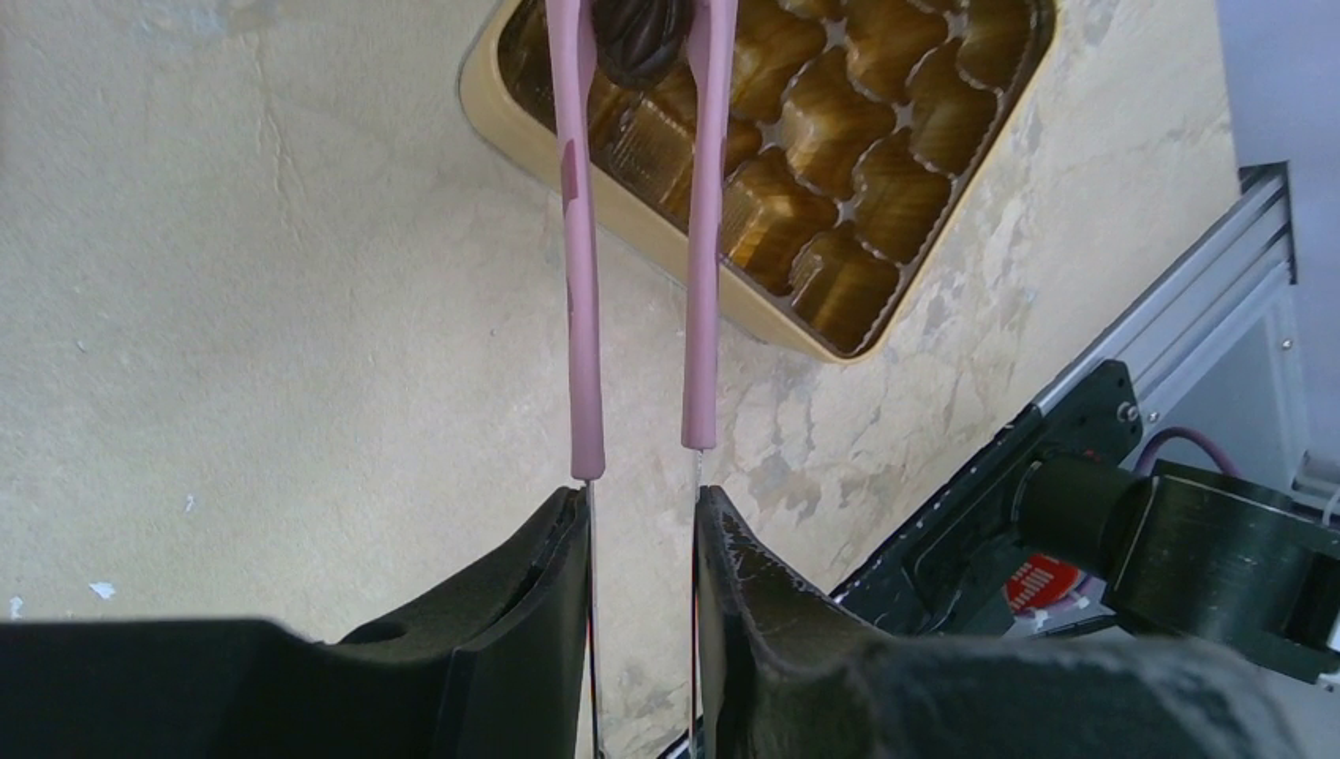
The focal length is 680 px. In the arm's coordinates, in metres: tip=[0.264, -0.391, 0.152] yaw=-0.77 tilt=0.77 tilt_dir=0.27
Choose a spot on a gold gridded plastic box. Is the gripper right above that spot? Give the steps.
Gold gridded plastic box: at (909, 190)
Going straight down, the gripper lands at: (505, 391)
Offset right in the image: about 0.160 m
Offset up in the image: about 0.080 m
Image right, in the arm's axes = (cos(yaw), sin(yaw)) = (cos(-0.77), sin(-0.77)) = (0.718, -0.696)
Image up, in the arm's axes = (-sin(yaw), cos(yaw)) = (0.696, 0.718)
Move = offset right * image right + offset up * image up = 0.160 * (0.718, -0.696) + 0.080 * (0.696, 0.718) = (0.171, -0.054) m
New position = tip + move = (0.264, -0.391) + (0.171, -0.054) = (0.435, -0.445) m
Distance to move = sqrt(0.171^2 + (-0.054)^2) = 0.179 m
Lined up (within 0.02 m)? 0.179 >= 0.02, so no
